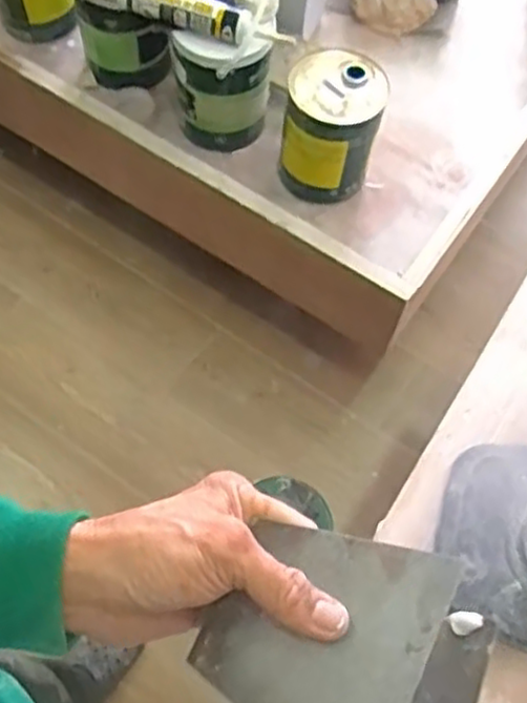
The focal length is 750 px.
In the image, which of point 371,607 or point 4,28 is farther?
point 4,28

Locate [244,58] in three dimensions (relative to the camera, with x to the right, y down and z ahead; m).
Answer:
(-0.032, -0.478, 1.261)

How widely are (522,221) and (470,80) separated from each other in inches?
17.92

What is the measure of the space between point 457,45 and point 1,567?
1507 mm

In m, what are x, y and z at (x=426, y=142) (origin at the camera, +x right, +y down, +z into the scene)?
(0.320, -0.408, 1.512)

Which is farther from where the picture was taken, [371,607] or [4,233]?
[4,233]

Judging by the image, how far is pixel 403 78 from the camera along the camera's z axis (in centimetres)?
157.1

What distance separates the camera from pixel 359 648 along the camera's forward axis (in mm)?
320

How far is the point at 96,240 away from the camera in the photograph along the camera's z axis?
1.808 m

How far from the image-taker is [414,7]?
1.582 meters

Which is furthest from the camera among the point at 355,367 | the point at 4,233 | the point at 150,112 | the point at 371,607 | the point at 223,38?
the point at 4,233

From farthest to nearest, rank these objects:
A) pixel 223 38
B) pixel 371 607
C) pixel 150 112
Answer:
pixel 150 112
pixel 223 38
pixel 371 607

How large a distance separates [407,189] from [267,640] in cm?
122.1

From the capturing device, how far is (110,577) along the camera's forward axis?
317mm

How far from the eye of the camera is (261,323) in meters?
1.682

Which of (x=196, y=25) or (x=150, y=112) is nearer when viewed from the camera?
(x=196, y=25)

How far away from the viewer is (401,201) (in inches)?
56.16

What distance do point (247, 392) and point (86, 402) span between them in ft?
1.071

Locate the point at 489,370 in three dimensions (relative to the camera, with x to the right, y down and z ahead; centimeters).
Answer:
(30.7, 2.7, 102.9)

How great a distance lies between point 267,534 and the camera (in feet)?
1.169

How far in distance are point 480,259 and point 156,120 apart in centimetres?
81.4

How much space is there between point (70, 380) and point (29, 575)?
1228 millimetres

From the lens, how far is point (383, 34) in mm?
1600
